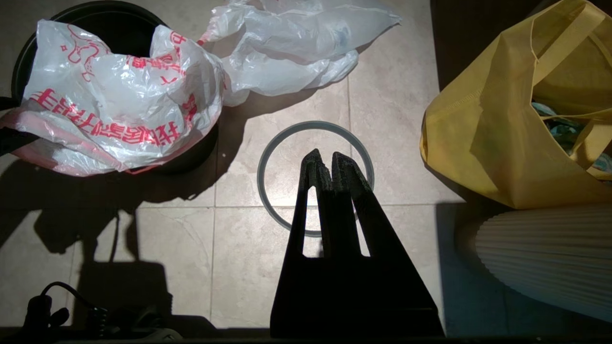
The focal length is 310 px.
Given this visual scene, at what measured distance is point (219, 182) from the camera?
0.654 metres

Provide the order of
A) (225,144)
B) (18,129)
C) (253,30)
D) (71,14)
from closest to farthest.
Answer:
(18,129)
(71,14)
(253,30)
(225,144)

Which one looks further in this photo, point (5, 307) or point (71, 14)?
point (5, 307)

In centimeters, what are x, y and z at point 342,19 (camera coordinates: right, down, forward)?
(7.3, -30.2, 61.1)

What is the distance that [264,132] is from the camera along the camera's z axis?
65.7cm

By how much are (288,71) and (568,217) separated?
488 mm

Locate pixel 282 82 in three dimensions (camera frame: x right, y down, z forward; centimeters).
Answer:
(-4.4, -17.3, 59.3)

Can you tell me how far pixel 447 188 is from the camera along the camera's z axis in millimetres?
632

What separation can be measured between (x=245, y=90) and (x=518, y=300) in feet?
2.160

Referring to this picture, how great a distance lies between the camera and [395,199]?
0.626 m

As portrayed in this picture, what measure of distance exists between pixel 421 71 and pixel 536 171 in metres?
0.362

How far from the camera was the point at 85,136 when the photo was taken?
0.329m

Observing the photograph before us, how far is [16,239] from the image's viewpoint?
0.655 meters

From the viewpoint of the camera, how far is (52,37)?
13.01 inches

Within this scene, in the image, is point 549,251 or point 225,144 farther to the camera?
point 225,144

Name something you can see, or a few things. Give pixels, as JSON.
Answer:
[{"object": "grey hoop", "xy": [316, 125]}]

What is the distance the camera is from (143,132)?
34.1 cm

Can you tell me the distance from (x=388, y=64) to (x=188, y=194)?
1.690 feet
